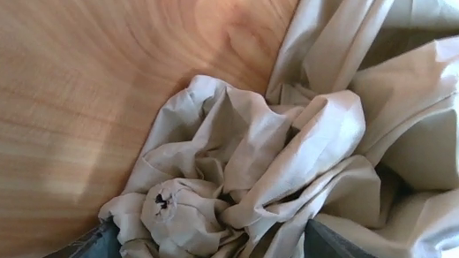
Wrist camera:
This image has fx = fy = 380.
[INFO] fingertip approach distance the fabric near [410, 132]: 3 centimeters
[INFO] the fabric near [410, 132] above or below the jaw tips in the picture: above
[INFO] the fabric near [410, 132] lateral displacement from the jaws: right by 8 centimeters
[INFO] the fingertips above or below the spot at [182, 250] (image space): above
